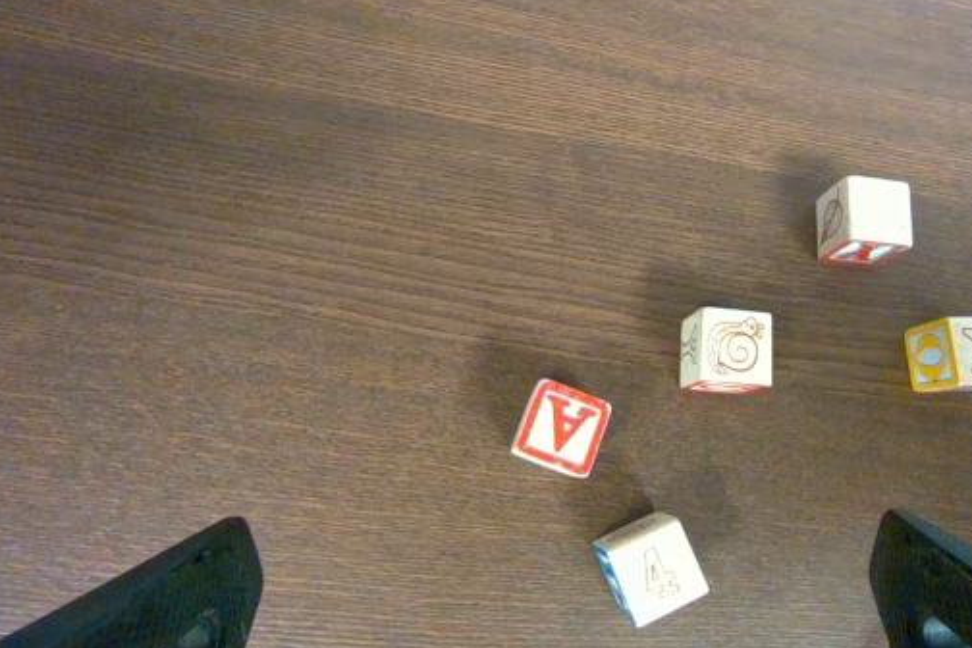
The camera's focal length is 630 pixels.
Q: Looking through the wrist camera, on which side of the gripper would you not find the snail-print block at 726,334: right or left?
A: Left
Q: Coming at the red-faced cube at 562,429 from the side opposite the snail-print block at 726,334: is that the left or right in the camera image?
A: Left
